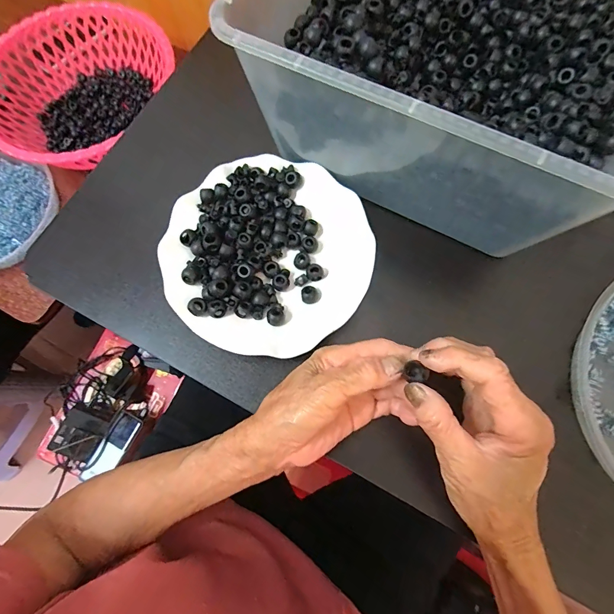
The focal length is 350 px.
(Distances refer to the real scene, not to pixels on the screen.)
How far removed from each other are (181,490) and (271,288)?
175 millimetres

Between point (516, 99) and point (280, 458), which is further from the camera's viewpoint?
point (516, 99)

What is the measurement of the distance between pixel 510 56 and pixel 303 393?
0.349 m

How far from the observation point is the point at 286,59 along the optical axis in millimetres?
214

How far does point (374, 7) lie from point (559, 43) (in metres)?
0.161

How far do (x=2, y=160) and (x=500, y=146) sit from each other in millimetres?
814

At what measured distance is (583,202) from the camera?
221 millimetres

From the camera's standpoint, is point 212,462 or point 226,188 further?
point 226,188

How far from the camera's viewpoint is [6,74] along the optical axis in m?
0.590

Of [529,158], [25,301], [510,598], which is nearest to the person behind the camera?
[529,158]

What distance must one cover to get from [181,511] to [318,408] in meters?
0.151

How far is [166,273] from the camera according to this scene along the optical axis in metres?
0.308

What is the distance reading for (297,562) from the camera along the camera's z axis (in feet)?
1.196

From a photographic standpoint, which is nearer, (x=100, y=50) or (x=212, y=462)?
(x=212, y=462)

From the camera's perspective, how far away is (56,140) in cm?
61.1

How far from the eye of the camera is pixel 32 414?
0.997 meters

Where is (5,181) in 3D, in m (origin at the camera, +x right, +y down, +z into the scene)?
(-0.519, -0.216, 0.609)

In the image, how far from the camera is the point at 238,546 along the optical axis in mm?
335

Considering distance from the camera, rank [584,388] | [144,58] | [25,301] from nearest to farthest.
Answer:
[584,388]
[25,301]
[144,58]

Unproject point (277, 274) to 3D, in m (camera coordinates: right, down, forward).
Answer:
(-0.026, -0.029, 0.314)

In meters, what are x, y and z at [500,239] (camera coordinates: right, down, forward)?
(0.163, -0.057, 0.298)

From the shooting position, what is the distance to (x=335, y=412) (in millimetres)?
235

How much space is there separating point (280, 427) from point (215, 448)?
0.061 m
